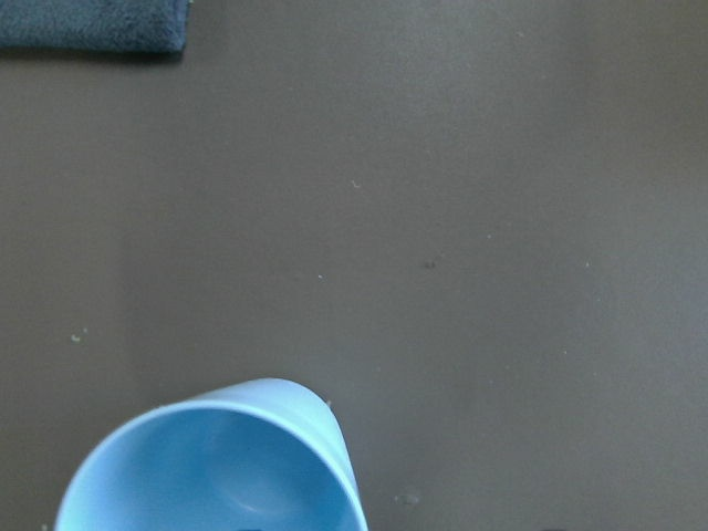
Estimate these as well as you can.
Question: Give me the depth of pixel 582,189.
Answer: approx. 0.21m

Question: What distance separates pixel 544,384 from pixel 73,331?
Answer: approx. 0.19m

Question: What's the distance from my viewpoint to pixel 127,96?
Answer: approx. 0.21m

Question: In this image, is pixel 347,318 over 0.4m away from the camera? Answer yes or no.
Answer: no

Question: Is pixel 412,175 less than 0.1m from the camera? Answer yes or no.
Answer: no

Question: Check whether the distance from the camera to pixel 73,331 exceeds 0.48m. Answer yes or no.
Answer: no

